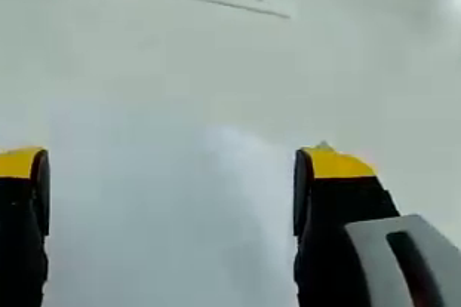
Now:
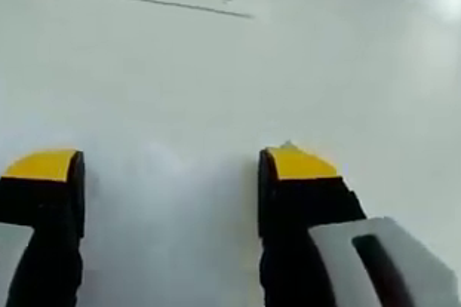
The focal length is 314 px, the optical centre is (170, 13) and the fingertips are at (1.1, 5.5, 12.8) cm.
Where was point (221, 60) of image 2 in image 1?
[257, 62]
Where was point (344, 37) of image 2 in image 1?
[362, 39]
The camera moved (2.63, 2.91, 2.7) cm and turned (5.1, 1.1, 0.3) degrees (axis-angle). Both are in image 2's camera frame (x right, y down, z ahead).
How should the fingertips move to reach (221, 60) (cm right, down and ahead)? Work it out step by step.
In image 1: (257, 62)
Lens distortion: small
Without the rotation = (257, 62) rotated by (-5.1, -1.1, -0.3) degrees = (252, 90)
Shift in x = 252 - 221 = 31 px
Pixels from centre = 252 - 170 = 82 px
Depth = (focal length * move right - pixels from centre * move ahead) / shift = (314 * 2.63 - 82 * 2.7) / 31 = (825.82 - 221.4) / 31 = 604.42 / 31 = 19.5 cm
Right of the camera = (x - centre x) * depth / focal length = (221 - 170) * 19.5 / 314 = 3.2 cm
Down from the camera = (y - centre y) * depth / focal length = (60 - 13) * 19.5 / 314 = 2.9 cm
From the fingertips = (right, down, depth) - fingertips = (3.2, 2.9, 19.5) - (1.1, 5.5, 12.8) = (2.1, -2.6, 6.7) cm
Between the fingers? no
